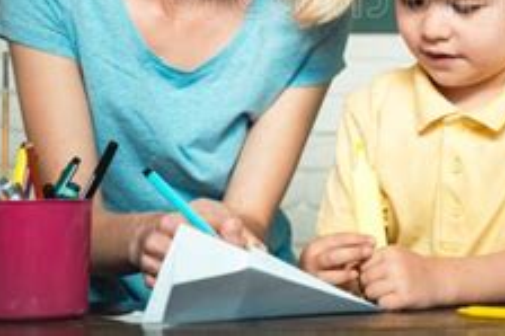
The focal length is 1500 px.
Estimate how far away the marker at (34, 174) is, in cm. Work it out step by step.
Opposite edges: (32, 144), (34, 198)
Real span parallel to the image plane ~ 4.8 cm
Span in the image = sqrt((34 - 32)**2 + (198 - 144)**2) = 54 px
Distance = focal length * real span / span in the image = 1500 * 4.8 / 54 = 133.3 cm
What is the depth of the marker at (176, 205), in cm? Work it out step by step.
Opposite edges: (145, 169), (213, 236)
Real span parallel to the image plane ~ 7.9 cm
Span in the image = sqrt((213 - 145)**2 + (236 - 169)**2) = 95 px
Distance = focal length * real span / span in the image = 1500 * 7.9 / 95 = 124.7 cm
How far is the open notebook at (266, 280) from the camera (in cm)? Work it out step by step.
Opposite edges: (140, 320), (374, 305)
Real span parallel to the image plane ~ 17.9 cm
Span in the image = sqrt((374 - 140)**2 + (320 - 305)**2) = 234 px
Distance = focal length * real span / span in the image = 1500 * 17.9 / 234 = 114.7 cm
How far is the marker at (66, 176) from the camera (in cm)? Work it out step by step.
Opposite edges: (73, 157), (73, 198)
Real span parallel to the image plane ~ 3.5 cm
Span in the image = 198 - 157 = 41 px
Distance = focal length * real span / span in the image = 1500 * 3.5 / 41 = 128.0 cm
